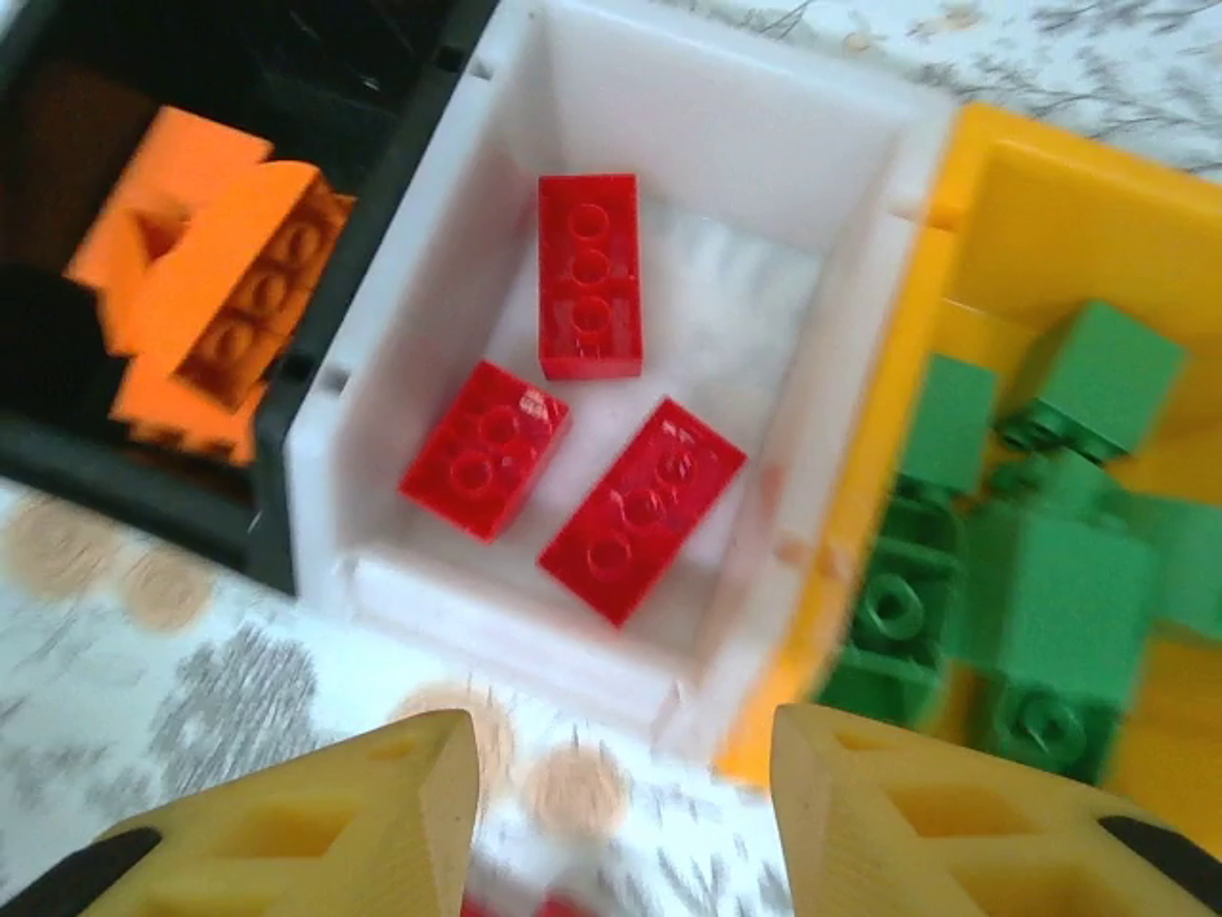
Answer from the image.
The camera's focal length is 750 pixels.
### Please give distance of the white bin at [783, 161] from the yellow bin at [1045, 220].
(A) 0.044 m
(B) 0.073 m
B

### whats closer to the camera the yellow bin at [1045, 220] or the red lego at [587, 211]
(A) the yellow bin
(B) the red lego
A

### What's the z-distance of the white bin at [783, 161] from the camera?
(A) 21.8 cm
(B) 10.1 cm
A

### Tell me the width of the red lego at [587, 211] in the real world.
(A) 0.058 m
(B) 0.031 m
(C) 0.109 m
B

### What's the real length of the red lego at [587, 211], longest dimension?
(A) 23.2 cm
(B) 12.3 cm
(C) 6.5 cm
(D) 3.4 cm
C

